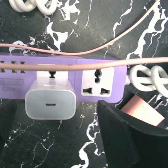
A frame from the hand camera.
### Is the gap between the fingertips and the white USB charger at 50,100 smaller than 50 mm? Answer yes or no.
Yes.

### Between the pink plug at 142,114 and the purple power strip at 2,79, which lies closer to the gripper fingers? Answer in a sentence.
When the pink plug at 142,114 and the purple power strip at 2,79 are compared by distance to the fingertips, the closer is the purple power strip.

